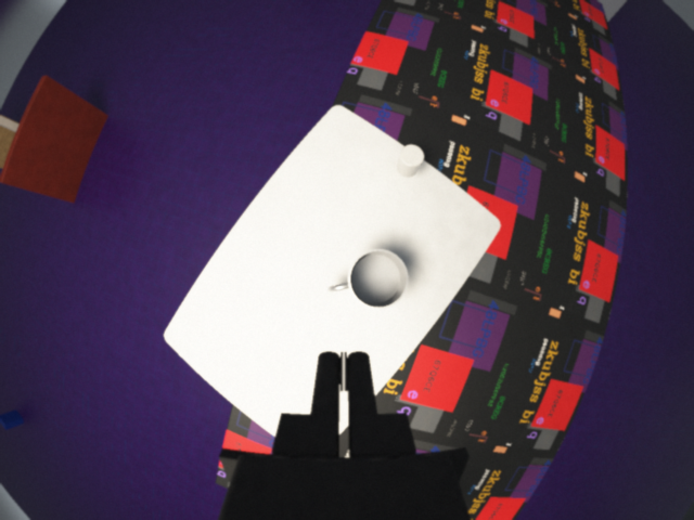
Guess how far the cylinder seen at <410, 160> is from the lens. No need to be exact. Answer: Approximately 48 cm.
What's the depth of the mug seen at <376, 280> in this frame? No need to be exact. Answer: Approximately 53 cm.
Depth of point <210, 2> from the viewer? No need to be exact. Answer: Approximately 135 cm.
Need depth of point <645, 219> from the camera. No need to be exact. Answer: Approximately 115 cm.
I want to know how far point <416, 186> is from the camera. No need to be exact. Answer: Approximately 54 cm.
Give the depth of point <319, 43> relative to the camera. No need to be exact. Answer: Approximately 128 cm.
Which object, point <293, 204> or point <204, 470>, has more distance to the camera? Answer: Point <204, 470>.
Give the 3D distance separating the cylinder seen at <410, 160> and point <204, 470>. No need to be exact. Answer: Approximately 167 cm.
